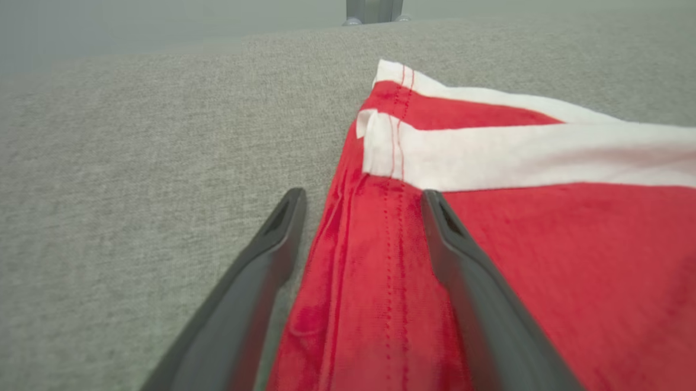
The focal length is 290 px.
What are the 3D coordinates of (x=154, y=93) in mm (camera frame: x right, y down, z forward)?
(-96, -51, 141)

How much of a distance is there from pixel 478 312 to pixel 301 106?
0.361 ft

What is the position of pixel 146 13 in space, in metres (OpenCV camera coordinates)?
(-0.280, -0.252, 0.382)

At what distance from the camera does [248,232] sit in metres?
0.10

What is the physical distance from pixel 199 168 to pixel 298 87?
6.3 cm

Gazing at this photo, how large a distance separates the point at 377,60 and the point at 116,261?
0.15m

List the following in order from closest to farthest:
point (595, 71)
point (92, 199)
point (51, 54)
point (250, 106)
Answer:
1. point (92, 199)
2. point (250, 106)
3. point (595, 71)
4. point (51, 54)

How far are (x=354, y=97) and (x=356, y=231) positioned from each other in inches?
2.97

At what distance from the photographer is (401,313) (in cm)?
7.5

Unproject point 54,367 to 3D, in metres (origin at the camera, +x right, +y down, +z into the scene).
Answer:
(-0.077, 0.045, 0.073)

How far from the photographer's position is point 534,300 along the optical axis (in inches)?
3.06

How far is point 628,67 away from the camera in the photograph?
6.46 inches

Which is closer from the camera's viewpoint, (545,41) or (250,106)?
(250,106)

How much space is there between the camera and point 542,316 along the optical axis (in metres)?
0.07

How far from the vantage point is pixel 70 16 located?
35.9cm

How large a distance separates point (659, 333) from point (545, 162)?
0.193 ft

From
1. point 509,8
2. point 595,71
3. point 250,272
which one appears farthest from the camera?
point 509,8

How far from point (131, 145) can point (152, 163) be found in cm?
1.7

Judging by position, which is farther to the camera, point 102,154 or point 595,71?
point 595,71

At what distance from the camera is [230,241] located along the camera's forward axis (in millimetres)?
94

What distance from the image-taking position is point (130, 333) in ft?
0.26

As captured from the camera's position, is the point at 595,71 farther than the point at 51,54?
No

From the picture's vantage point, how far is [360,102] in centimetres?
13.6
